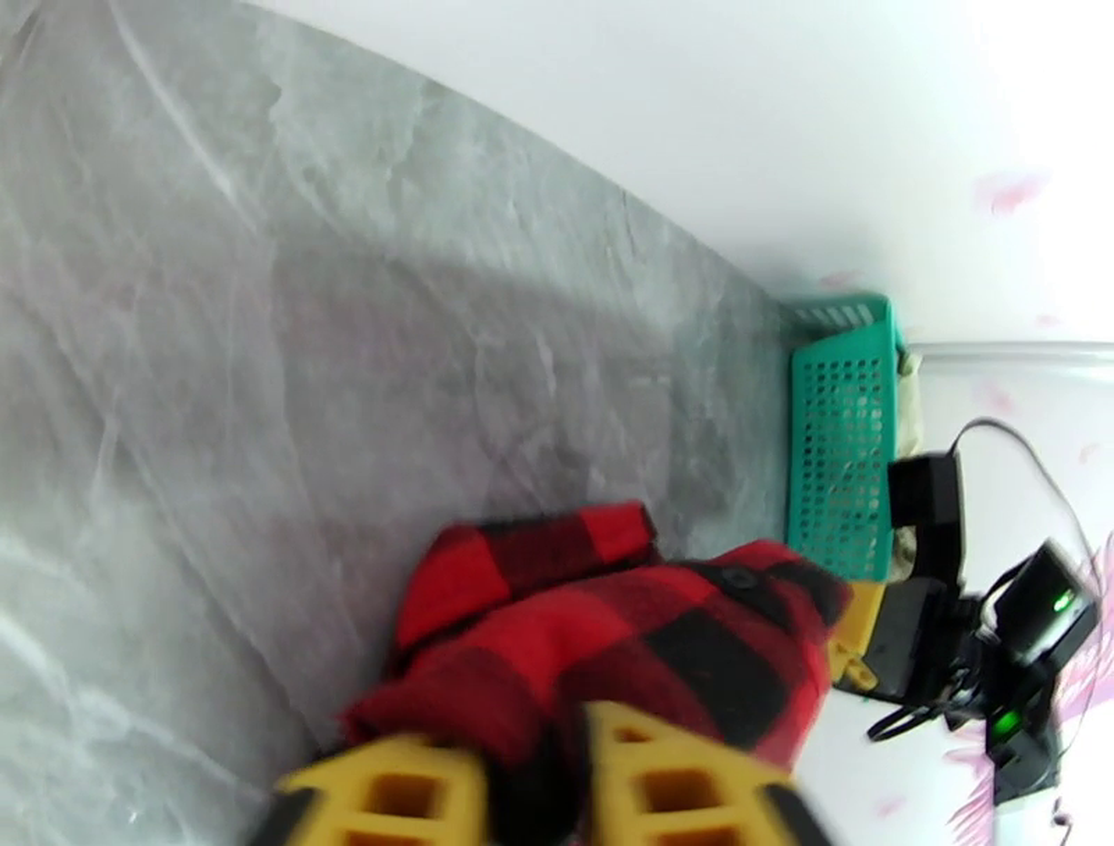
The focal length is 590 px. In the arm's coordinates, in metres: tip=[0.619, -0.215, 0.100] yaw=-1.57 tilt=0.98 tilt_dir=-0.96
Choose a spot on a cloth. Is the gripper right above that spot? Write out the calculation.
Cloth: at (531, 618)
Spot straight below the gripper: (299, 616)
Gap right in the image: about 0.003 m
Gap up in the image: about 0.017 m
Image right, in the arm's axes = (cos(yaw), sin(yaw)) = (cos(-1.57), sin(-1.57)) = (0.001, -1.000)
Image up, in the arm's axes = (-sin(yaw), cos(yaw)) = (1.000, 0.001)
Move = gap right * image right + gap up * image up = 0.003 * (0.001, -1.000) + 0.017 * (1.000, 0.001) = (0.017, -0.003) m
Goal = tip + move = (0.619, -0.215) + (0.017, -0.003) = (0.636, -0.218) m
Distance to move = sqrt(0.017^2 + (-0.003)^2) = 0.017 m
Lined up (within 0.02 m)? 0.017 < 0.02, so yes
